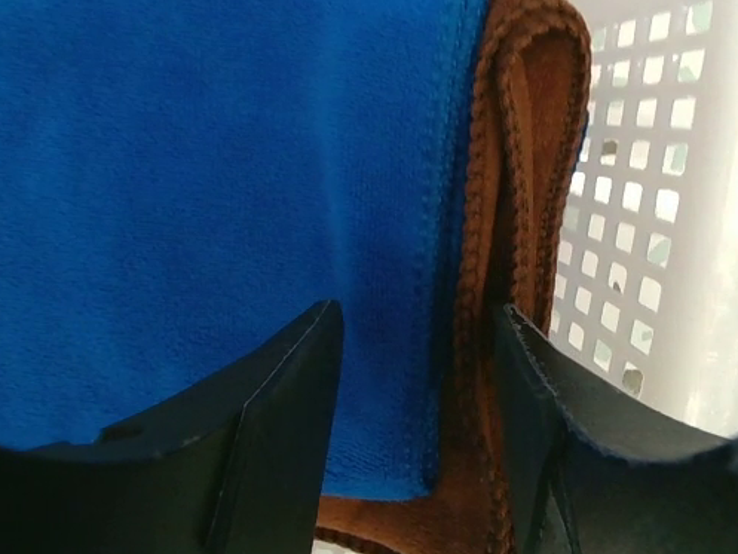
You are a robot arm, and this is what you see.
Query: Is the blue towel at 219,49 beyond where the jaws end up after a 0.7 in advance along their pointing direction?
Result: yep
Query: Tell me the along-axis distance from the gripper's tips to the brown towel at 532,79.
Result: 39 mm
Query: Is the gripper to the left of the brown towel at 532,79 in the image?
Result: yep
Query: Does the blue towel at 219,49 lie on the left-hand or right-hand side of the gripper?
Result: left
